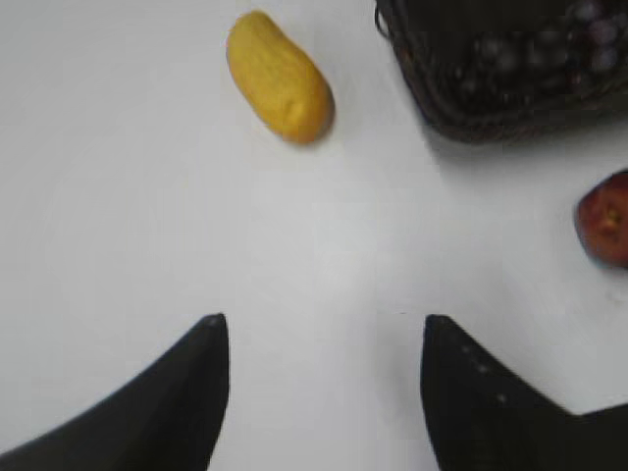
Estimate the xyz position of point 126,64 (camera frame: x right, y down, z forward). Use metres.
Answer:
(-0.172, -0.142, 0.446)

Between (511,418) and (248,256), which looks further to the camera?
(248,256)

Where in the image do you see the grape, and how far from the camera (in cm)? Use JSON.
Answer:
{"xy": [535, 50], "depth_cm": 36.6}

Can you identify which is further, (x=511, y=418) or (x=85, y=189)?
(x=85, y=189)

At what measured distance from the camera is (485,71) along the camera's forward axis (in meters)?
0.371

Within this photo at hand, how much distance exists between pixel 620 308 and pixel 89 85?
0.478 m

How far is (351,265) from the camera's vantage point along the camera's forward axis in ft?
1.269

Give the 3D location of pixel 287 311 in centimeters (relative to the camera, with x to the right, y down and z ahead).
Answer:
(-2.1, 7.4, 38.8)

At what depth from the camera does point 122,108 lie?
0.440 m

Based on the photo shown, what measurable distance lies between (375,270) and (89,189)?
0.261 metres

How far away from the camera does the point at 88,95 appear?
1.467 feet

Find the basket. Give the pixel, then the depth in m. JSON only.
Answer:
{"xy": [461, 122], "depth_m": 0.294}

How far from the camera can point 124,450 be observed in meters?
0.065

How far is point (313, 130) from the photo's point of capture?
0.378 metres

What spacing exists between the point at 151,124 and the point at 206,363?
0.374m

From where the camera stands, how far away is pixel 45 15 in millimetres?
468

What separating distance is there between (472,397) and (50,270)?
0.425 meters

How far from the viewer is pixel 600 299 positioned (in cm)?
35.6

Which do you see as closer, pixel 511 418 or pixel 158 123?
pixel 511 418
